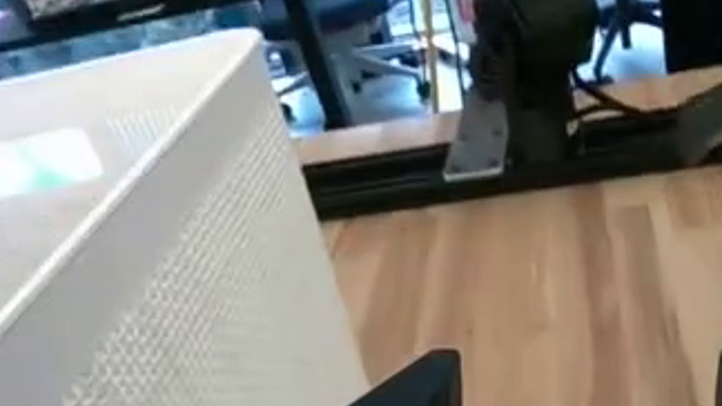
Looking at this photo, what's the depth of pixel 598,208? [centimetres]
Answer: 56.0 centimetres
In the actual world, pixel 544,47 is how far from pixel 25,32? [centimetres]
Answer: 210.7 centimetres
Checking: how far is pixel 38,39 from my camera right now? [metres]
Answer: 2.301 metres
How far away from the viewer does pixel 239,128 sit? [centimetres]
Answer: 29.9 centimetres
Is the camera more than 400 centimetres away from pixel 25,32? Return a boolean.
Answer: false
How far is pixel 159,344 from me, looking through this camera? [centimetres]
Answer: 23.5 centimetres
